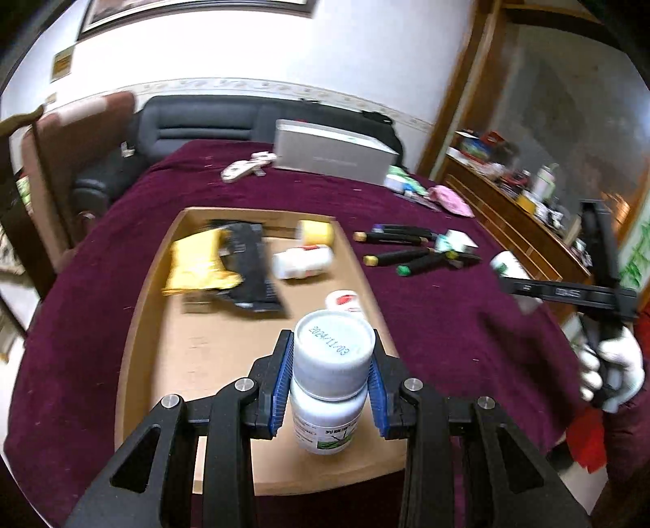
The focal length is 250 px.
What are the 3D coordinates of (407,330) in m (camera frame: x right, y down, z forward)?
(0.093, 0.062, 0.268)

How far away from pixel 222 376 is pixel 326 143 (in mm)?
499

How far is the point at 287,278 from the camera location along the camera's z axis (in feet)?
0.84

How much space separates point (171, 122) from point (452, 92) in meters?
1.84

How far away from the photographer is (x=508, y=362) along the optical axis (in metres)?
0.26

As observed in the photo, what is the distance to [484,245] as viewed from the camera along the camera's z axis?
0.54 meters

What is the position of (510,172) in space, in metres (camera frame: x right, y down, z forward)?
(1.032, -0.577, 1.025)

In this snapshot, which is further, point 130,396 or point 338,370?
point 130,396

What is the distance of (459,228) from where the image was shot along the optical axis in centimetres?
55.7

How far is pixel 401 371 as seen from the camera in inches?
3.41

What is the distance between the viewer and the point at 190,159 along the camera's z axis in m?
0.46

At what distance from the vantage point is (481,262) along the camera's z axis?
0.46 meters

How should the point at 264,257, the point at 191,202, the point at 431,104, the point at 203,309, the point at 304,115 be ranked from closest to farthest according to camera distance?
the point at 203,309 → the point at 264,257 → the point at 191,202 → the point at 304,115 → the point at 431,104

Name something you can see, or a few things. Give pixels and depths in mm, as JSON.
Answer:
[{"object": "small white pill bottle", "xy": [331, 378], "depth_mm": 83}, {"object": "crinkled yellow packet", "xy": [195, 264], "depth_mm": 199}, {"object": "black packet", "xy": [252, 268], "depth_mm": 230}, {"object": "shallow cardboard tray", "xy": [154, 317], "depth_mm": 182}]

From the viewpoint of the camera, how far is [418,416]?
0.205 ft

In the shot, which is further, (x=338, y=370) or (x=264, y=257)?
(x=264, y=257)

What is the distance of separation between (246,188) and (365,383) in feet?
1.38

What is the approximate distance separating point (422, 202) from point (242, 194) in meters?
0.44
